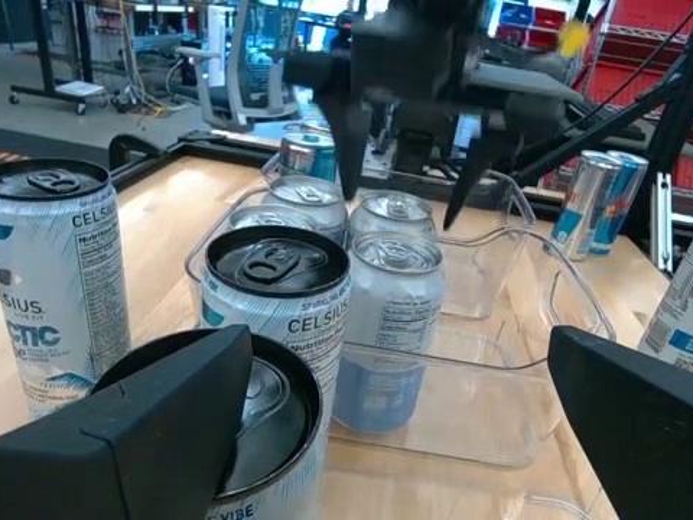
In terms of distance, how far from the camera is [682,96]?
2.063 ft

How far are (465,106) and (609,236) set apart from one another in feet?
1.52

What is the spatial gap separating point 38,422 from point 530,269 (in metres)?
0.59

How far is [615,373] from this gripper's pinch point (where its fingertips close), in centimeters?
4.3

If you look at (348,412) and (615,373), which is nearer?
(615,373)

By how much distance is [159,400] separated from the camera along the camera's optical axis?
0.221ft

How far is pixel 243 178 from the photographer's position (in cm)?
74.2

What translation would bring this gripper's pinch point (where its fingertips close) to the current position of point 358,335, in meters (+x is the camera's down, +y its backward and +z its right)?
(0.023, -0.163, -0.007)

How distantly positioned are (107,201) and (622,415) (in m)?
0.25

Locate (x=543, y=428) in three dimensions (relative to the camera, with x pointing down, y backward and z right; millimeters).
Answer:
(127, -344, 149)

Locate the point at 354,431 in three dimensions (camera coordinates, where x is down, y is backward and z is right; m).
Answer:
(0.117, -0.319, 0.006)

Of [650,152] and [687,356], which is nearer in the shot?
[687,356]

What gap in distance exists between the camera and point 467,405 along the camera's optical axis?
357mm

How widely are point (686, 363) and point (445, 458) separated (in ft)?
0.83

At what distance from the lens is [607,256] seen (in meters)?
0.65

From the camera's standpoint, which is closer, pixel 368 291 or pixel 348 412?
pixel 368 291

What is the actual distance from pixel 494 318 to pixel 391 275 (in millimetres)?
253

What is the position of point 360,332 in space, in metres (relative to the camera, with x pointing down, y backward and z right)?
(0.042, -0.270, 0.008)

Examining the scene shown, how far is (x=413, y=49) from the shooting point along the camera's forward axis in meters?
0.24

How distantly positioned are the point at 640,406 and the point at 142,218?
1.902 feet

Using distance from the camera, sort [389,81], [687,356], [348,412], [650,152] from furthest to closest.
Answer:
[650,152], [687,356], [348,412], [389,81]

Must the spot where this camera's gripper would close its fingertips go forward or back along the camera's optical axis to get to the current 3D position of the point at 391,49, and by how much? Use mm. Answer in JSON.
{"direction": "forward", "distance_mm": 137}

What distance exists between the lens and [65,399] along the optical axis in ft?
0.90

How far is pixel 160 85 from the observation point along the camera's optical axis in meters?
4.09

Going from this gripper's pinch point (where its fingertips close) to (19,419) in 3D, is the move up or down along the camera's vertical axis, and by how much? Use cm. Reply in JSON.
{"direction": "down", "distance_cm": 7.9}

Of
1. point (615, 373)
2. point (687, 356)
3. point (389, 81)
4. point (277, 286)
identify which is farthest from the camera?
point (687, 356)

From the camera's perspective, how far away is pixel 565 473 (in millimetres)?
308
